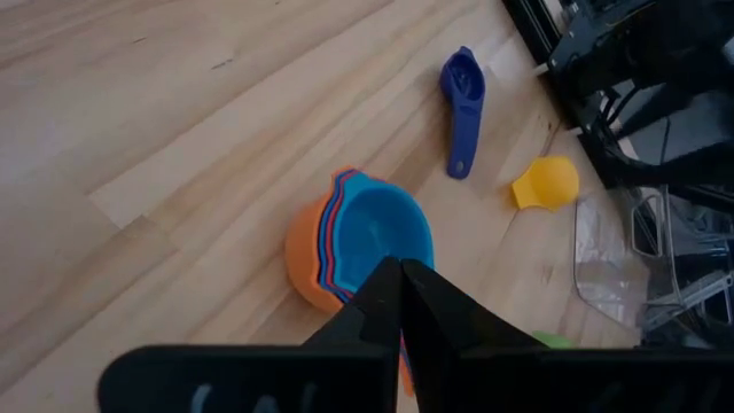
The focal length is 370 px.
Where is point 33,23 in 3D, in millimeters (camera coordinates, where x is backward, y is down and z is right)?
(-185, -94, -169)

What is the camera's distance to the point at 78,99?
0.191 meters

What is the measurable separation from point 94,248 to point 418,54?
0.312 metres

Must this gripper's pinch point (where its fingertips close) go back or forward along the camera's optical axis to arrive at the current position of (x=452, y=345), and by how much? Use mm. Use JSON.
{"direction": "back", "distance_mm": 51}

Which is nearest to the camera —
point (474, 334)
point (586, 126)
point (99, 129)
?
point (474, 334)

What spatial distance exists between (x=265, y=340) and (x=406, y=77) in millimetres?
258

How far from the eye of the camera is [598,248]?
532mm

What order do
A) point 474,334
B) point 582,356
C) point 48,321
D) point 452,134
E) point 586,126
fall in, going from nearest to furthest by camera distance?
point 582,356 → point 474,334 → point 48,321 → point 452,134 → point 586,126

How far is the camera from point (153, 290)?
0.641ft

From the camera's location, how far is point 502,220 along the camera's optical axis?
1.316 feet

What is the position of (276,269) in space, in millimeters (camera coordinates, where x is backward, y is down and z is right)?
(-239, 38, -60)

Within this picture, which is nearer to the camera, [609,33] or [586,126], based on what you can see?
[609,33]

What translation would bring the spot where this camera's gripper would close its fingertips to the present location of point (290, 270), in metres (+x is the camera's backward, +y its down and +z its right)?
(-0.124, 0.019, -0.060)

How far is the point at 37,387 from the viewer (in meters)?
0.162

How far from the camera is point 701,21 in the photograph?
1.249 feet

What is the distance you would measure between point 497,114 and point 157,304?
389 millimetres

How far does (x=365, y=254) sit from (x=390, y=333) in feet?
0.605

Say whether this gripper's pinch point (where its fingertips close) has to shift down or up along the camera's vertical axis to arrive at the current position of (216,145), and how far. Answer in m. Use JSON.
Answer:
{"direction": "up", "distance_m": 0.059}

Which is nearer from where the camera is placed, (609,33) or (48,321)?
(48,321)

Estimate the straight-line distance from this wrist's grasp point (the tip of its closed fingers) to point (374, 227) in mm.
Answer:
137

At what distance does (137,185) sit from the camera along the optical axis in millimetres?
200

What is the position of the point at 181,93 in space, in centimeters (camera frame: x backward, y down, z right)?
(-22.3, -7.0, -11.3)

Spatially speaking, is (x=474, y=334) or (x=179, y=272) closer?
(x=474, y=334)

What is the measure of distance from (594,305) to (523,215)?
0.186 m

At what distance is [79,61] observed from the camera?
19.4cm

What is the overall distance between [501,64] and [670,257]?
460 millimetres

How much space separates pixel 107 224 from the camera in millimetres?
189
